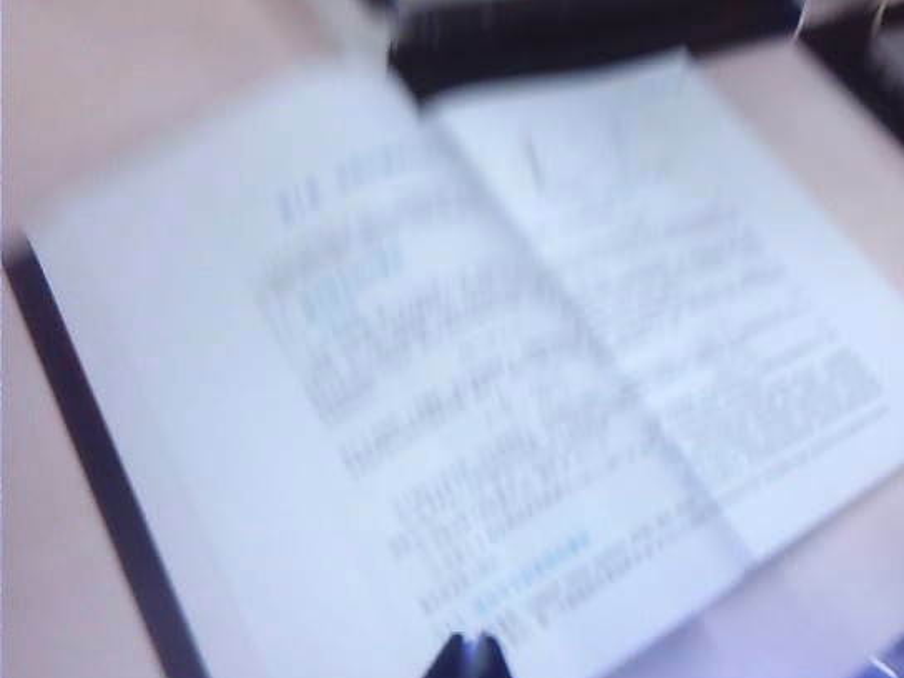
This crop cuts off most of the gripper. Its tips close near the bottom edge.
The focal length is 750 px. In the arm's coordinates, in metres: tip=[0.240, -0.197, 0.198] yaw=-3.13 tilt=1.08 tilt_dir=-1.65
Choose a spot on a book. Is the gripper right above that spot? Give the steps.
Book: at (501, 359)
Going straight down, the gripper lands: below the image
Offset right in the image ≈ 0.014 m
Offset up in the image ≈ 0.123 m
Image right, in the arm's axes = (cos(yaw), sin(yaw)) = (cos(-3.13), sin(-3.13)) = (-1.000, -0.012)
Image up, in the arm's axes = (-sin(yaw), cos(yaw)) = (0.012, -1.000)
Move = offset right · image right + offset up · image up = 0.014 · (-1.000, -0.012) + 0.123 · (0.012, -1.000) = (-0.013, -0.123) m
New position = tip + move = (0.240, -0.197) + (-0.013, -0.123) = (0.227, -0.320) m
Length of the move = √((-0.013)² + (-0.123)²) = 0.124 m
Lined up (within 0.02 m)? 0.124 ≥ 0.02, so no
